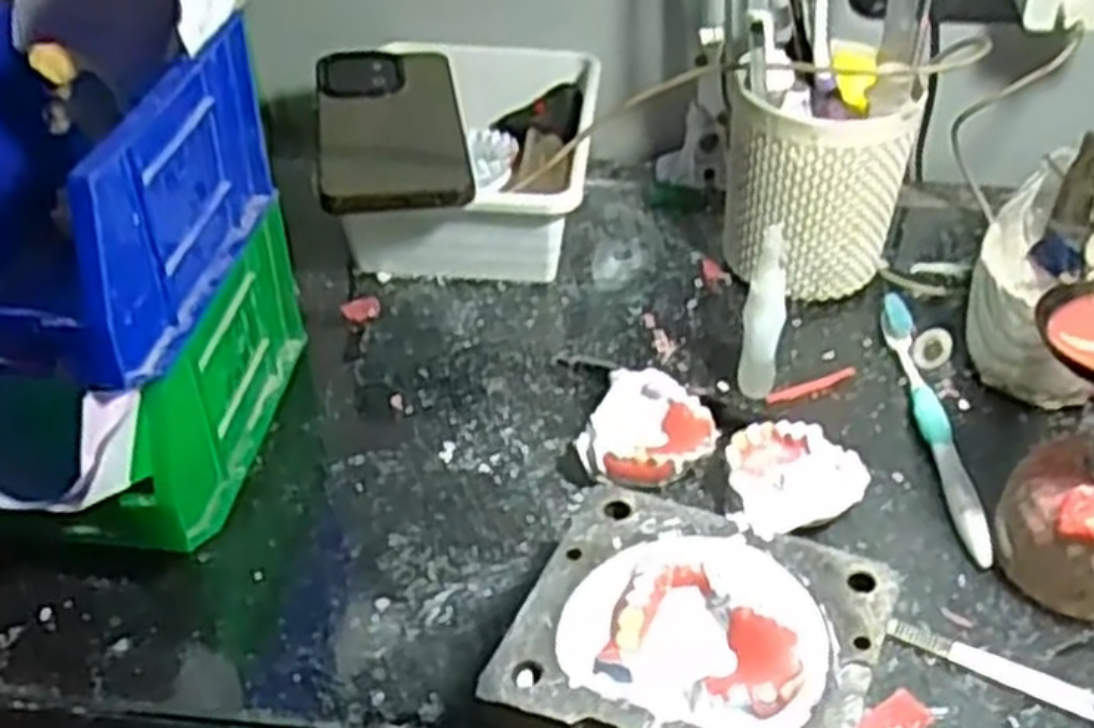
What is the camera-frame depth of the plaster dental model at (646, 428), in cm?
51.8
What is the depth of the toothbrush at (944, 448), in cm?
53.9
